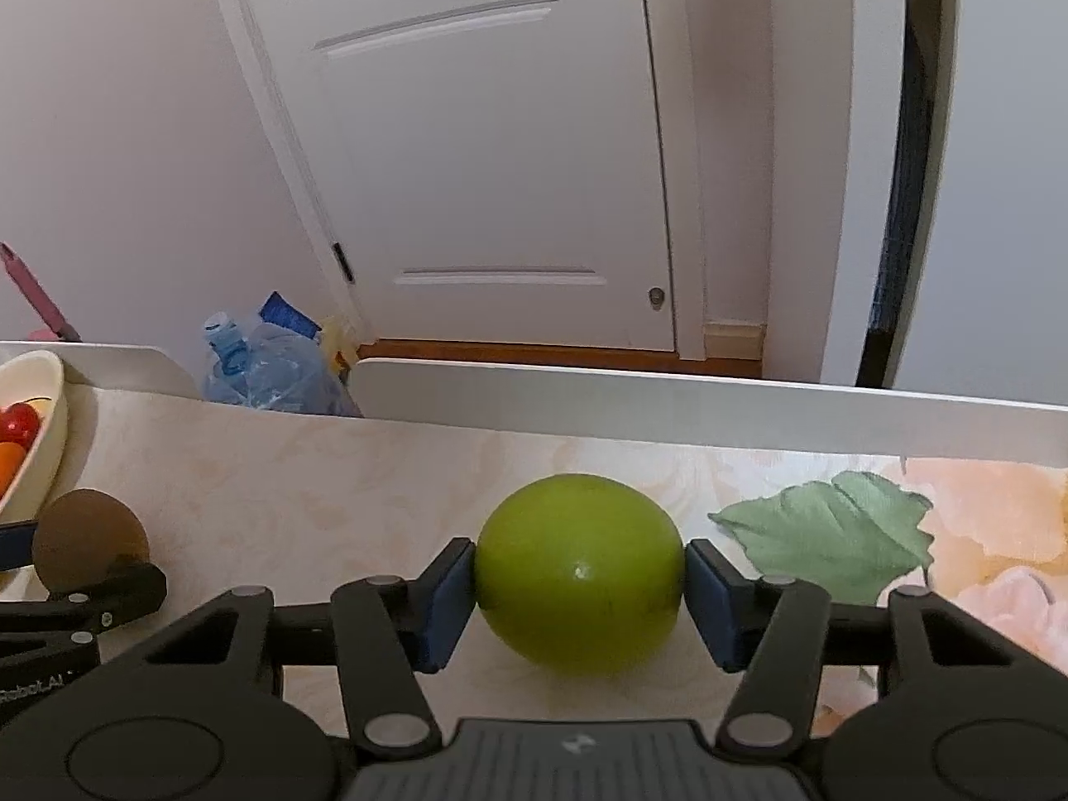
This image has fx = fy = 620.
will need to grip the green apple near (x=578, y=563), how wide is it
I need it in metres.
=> 0.042 metres
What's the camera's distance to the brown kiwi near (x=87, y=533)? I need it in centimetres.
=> 16.9 centimetres
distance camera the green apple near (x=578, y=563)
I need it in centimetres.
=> 11.4 centimetres
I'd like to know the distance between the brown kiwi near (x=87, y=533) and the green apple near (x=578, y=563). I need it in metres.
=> 0.187 metres
